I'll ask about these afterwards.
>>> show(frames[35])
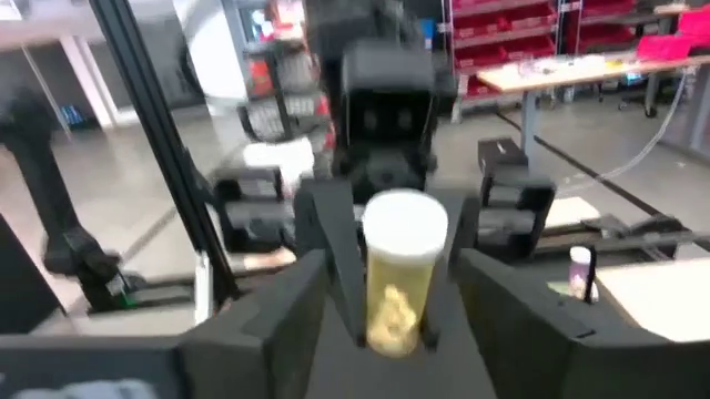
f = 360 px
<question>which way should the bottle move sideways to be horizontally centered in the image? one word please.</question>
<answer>Left</answer>
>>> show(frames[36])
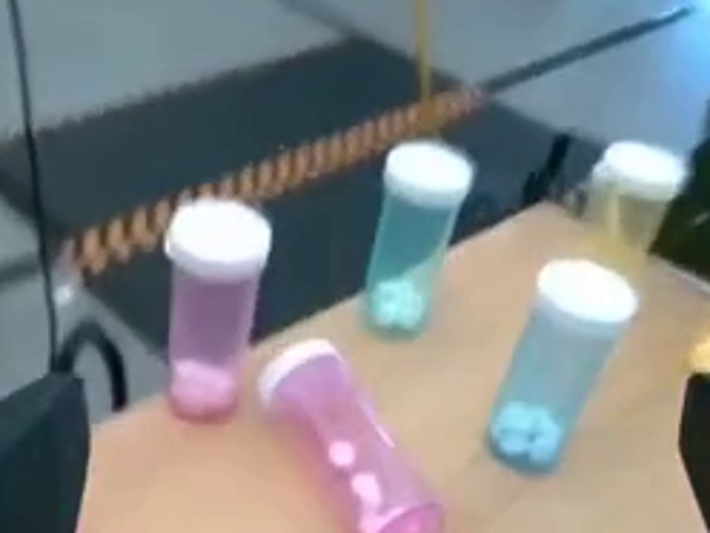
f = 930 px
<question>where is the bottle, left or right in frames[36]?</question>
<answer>Right</answer>
